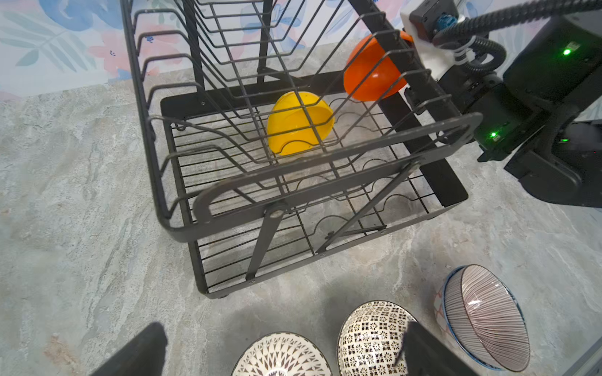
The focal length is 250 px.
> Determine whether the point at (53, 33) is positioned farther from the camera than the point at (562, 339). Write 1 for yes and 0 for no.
0
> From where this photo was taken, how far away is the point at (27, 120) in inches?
about 14.5 inches
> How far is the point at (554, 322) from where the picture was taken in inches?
about 16.4 inches
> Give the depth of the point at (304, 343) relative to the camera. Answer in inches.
about 10.9 inches
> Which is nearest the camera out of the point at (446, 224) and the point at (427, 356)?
the point at (427, 356)
